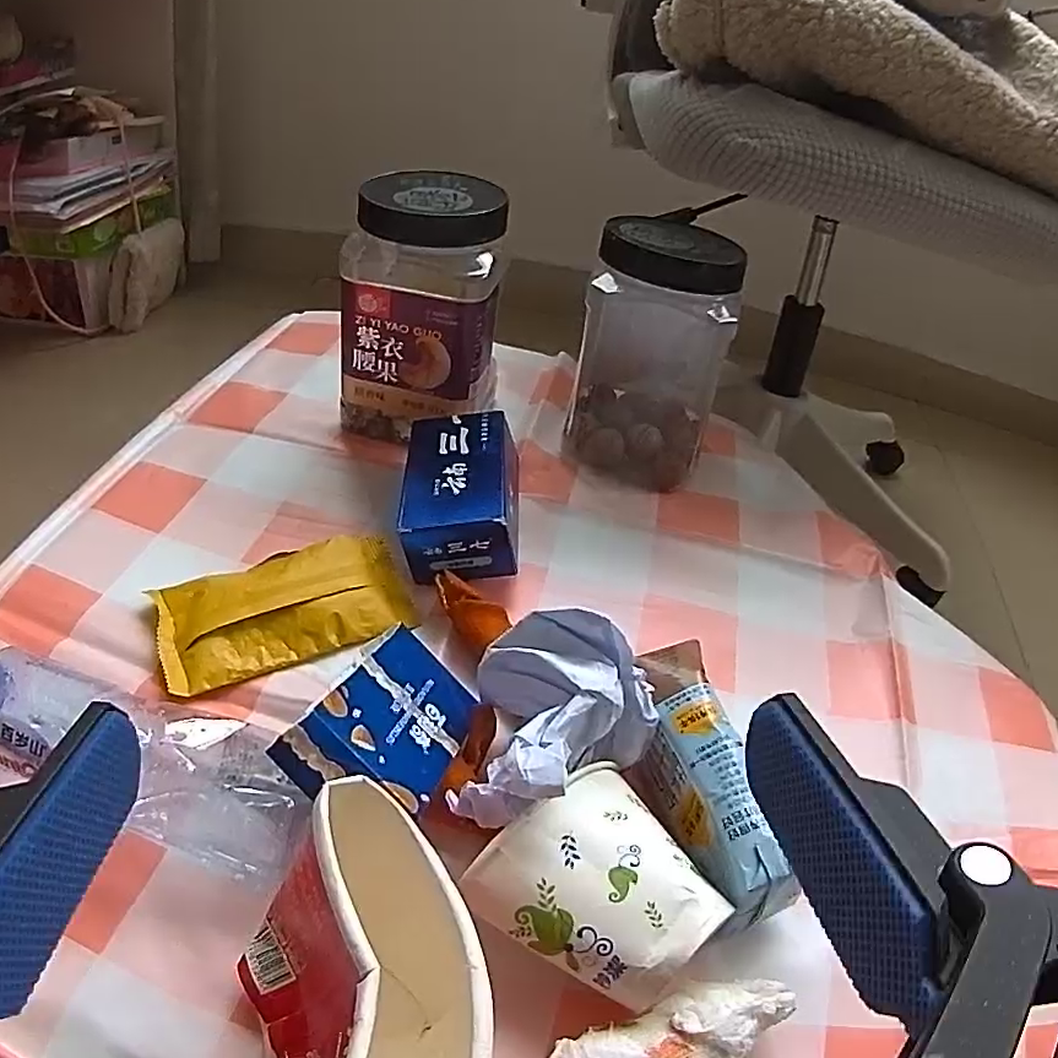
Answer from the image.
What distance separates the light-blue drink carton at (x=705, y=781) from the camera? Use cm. ~25.9 cm.
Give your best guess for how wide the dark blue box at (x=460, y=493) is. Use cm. ~6.2 cm.
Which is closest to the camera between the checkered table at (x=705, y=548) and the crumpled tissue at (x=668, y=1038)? The crumpled tissue.
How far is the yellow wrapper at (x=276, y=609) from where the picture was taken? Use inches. ~14.4 in.
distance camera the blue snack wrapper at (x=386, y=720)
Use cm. ~28.3 cm.
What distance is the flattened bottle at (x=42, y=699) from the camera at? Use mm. ~271 mm.
